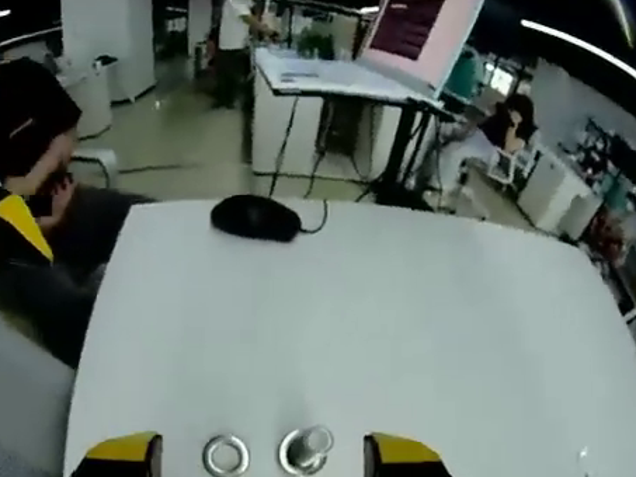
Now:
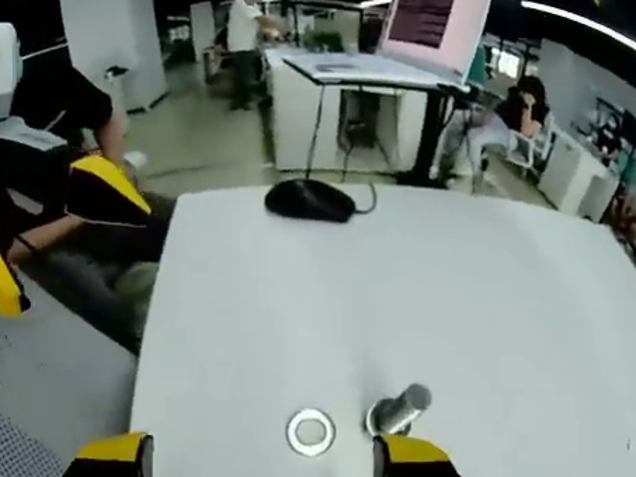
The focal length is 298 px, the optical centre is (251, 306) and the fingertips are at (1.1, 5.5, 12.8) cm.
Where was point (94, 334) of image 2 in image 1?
[34, 350]
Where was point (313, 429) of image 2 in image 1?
[228, 454]
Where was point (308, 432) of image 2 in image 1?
[223, 457]
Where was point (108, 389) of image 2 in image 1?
[48, 401]
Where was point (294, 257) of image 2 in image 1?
[231, 277]
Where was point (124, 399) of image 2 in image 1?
[61, 414]
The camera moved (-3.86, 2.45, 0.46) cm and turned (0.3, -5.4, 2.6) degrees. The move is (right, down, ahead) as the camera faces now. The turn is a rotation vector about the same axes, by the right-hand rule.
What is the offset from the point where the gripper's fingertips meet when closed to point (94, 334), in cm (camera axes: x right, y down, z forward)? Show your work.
Same point in image 1: (34, 350)
Lens distortion: too large to triangulate
Depth ≈ 21.9 cm
Right of the camera ≈ -12.9 cm
Down from the camera ≈ 2.3 cm
From the fingertips = (right, down, depth) - fingertips = (-12.9, 2.3, 21.9) - (1.1, 5.5, 12.8) = (-14.0, -3.2, 9.1) cm
Would the fingertips close on that exact spot? no
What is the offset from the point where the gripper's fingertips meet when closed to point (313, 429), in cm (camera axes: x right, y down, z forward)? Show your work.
Same point in image 1: (228, 454)
Lens distortion: too large to triangulate
Depth ≈ 20.4 cm
Right of the camera ≈ 4.6 cm
Down from the camera ≈ 9.2 cm
From the fingertips = (right, down, depth) - fingertips = (4.6, 9.2, 20.4) - (1.1, 5.5, 12.8) = (3.5, 3.7, 7.6) cm
Would the fingertips close on that exact spot? no
